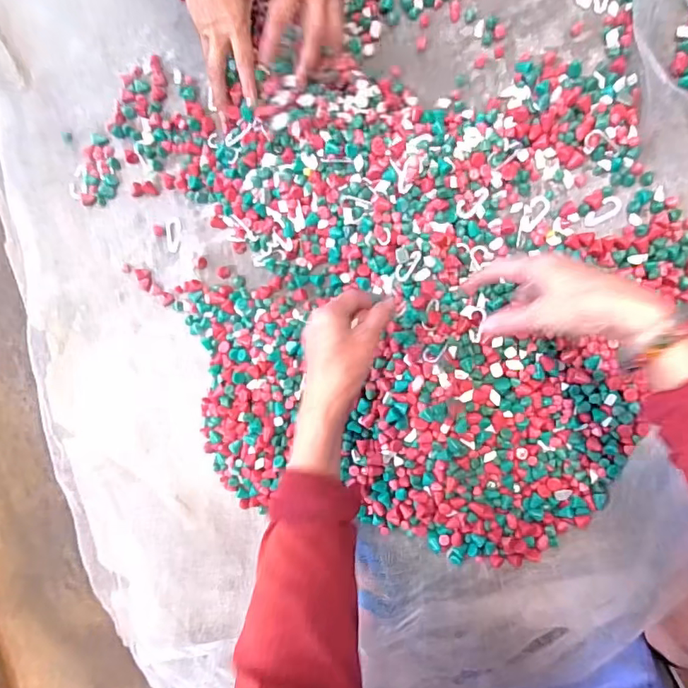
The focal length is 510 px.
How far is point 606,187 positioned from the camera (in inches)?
19.31

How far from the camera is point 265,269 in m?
0.595

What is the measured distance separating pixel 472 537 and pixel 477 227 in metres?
0.324

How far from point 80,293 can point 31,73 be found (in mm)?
247

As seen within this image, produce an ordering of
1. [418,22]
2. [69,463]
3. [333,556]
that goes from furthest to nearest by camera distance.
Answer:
[69,463] > [418,22] > [333,556]

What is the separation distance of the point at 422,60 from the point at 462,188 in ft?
0.474

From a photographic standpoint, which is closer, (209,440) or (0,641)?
(209,440)

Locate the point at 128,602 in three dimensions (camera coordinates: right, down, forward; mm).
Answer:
(-239, 294, 571)

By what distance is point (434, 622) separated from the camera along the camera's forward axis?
459 mm

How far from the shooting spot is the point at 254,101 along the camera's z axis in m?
0.570

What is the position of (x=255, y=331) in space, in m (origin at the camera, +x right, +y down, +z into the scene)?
(-0.094, -0.009, 0.581)

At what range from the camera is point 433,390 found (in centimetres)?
51.1

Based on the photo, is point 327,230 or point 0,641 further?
point 0,641

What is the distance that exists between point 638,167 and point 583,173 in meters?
0.050

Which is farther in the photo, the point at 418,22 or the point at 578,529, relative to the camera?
the point at 418,22

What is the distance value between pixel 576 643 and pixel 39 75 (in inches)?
33.05

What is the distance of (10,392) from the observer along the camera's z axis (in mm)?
848

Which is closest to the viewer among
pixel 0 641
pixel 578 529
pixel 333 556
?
pixel 333 556

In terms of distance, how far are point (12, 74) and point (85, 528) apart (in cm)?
52.0

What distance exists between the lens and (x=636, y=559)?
439 mm

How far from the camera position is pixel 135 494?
59.8 centimetres

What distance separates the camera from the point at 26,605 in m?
0.814

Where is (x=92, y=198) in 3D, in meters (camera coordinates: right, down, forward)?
(-0.282, -0.161, 0.639)
